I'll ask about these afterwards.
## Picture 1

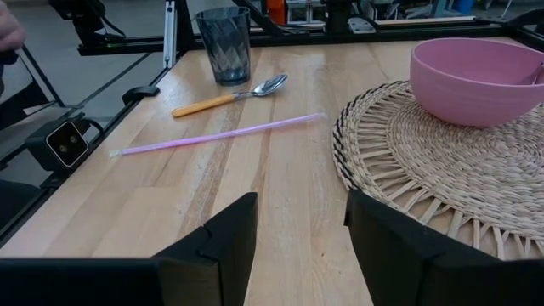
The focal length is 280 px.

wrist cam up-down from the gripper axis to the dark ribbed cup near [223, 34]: up by 81 mm
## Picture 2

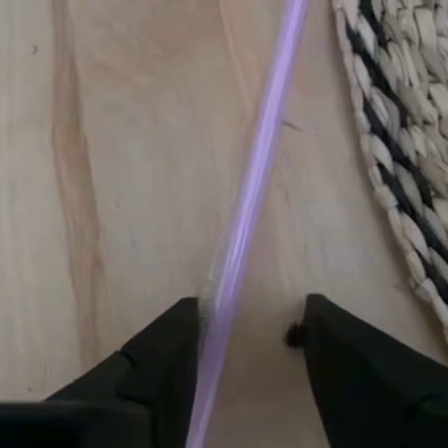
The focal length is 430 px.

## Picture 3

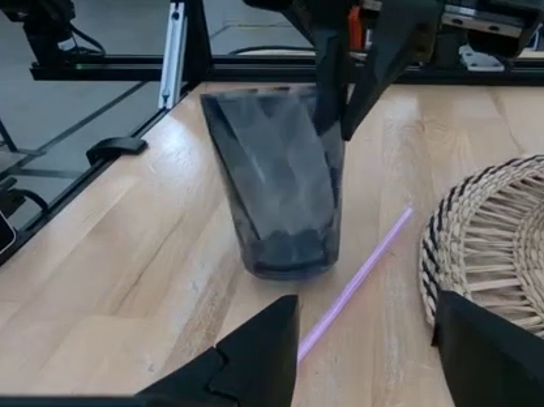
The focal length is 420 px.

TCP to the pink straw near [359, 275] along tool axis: 168 mm
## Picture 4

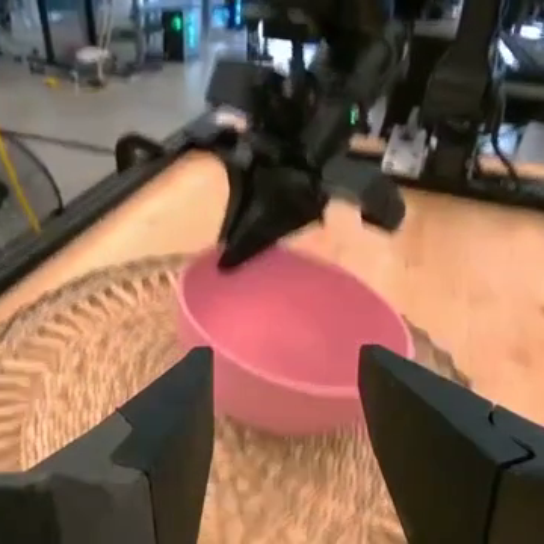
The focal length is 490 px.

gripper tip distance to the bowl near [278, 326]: 253 mm
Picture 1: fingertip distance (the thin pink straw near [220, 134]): 271 mm
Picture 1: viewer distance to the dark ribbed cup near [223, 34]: 437 mm
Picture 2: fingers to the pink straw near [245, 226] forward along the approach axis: 14 mm
